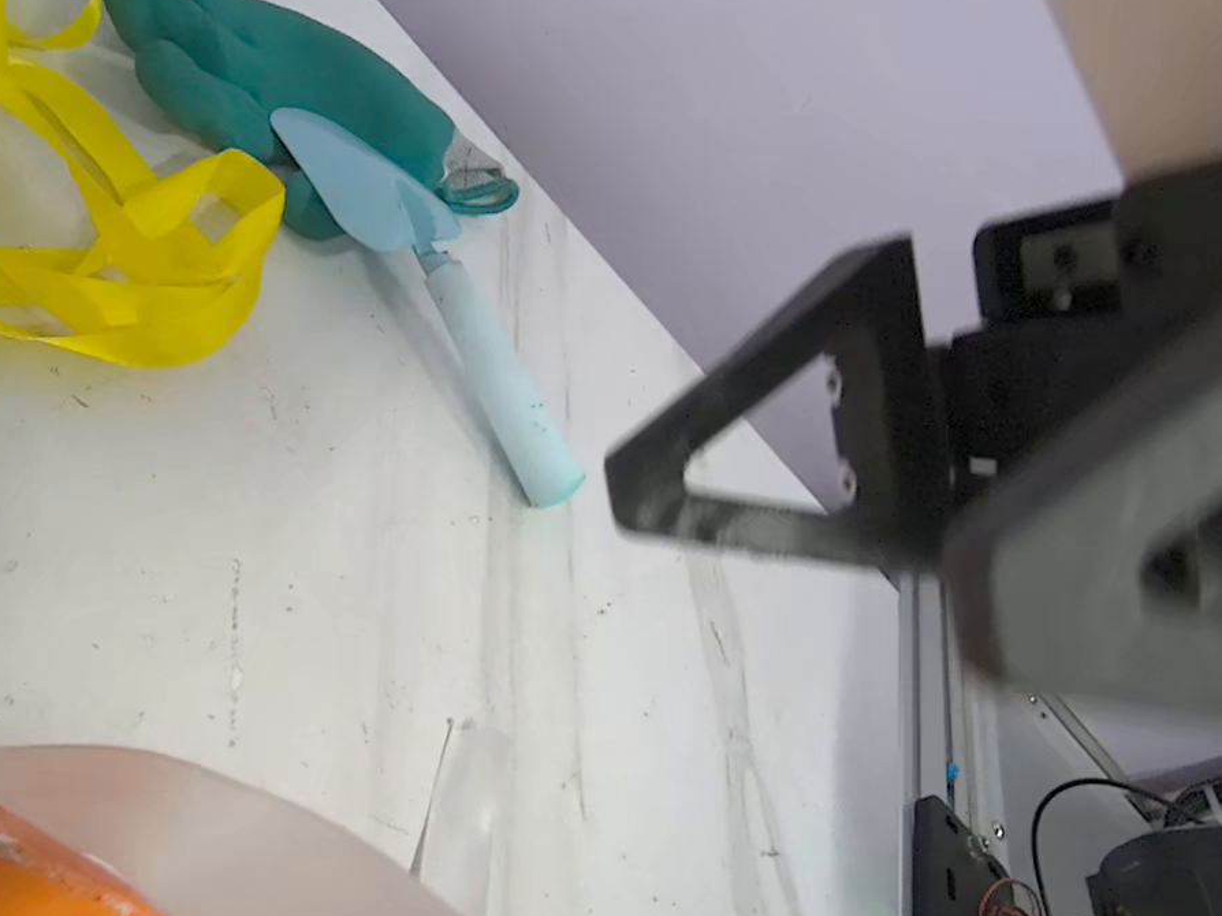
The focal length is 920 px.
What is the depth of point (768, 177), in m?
0.560
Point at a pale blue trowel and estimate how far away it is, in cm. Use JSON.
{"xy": [384, 207], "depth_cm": 37.7}
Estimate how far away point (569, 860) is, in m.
0.312
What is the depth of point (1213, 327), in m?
0.090
